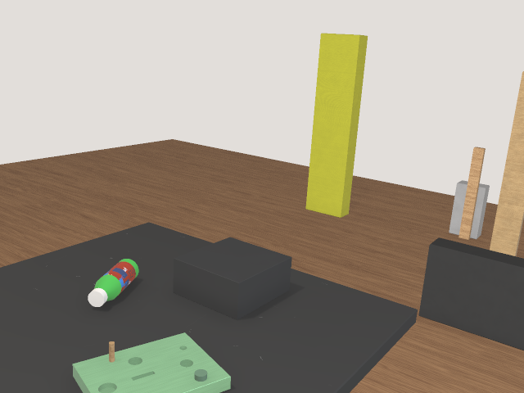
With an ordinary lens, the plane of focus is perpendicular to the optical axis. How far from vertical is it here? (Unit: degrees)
16
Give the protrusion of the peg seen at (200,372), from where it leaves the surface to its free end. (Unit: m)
0.008
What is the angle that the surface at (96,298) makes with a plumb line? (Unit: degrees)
0
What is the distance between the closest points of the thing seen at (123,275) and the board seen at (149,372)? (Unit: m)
0.157
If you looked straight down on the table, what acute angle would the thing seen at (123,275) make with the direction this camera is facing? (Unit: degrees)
9
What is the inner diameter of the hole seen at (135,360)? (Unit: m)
0.020
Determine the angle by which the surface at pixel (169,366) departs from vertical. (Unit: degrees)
90
